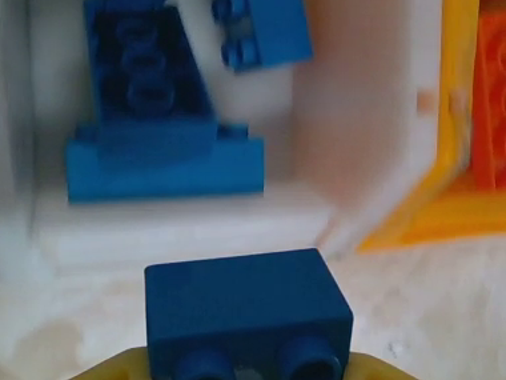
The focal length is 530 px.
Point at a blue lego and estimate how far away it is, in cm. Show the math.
Location: (248, 334)
Opposite edges: (152, 376), (348, 356)
Apparent span = √((348 - 152)² + (376 - 356)²) = 197 px
Physical span ≈ 3.1 cm
Depth = focal length × physical span / apparent span = 530 × 3.1 / 197 = 8.3 cm
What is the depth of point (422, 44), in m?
0.140
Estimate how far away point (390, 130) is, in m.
0.151
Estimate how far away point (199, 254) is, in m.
0.174
